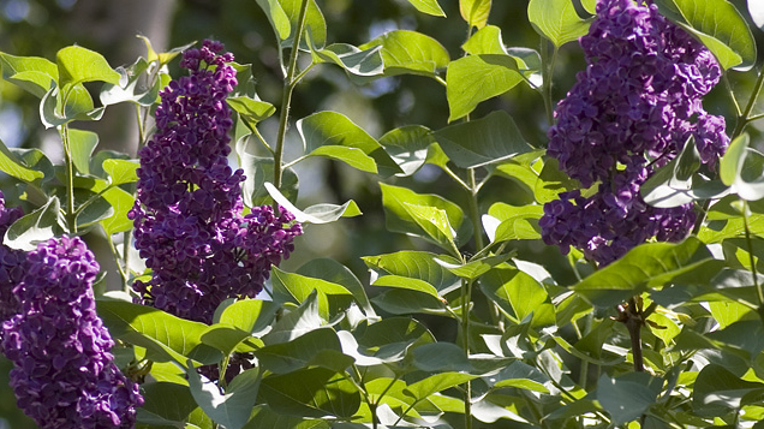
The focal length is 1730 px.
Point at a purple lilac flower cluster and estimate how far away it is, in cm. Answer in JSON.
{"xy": [65, 375], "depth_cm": 98.8}
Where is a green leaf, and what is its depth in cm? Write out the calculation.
Position in the image: (643, 270)
Edge pixels: (579, 293), (705, 248)
Size in pixels = √((705 − 579)² + (293 − 248)²) = 134 px
Real size ≈ 7.3 cm
Distance from the camera = focal length × real size / size in pixels = 1730 × 7.3 / 134 = 94.2 cm
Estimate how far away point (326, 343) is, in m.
0.979
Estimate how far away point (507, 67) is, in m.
1.131
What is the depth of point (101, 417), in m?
0.995
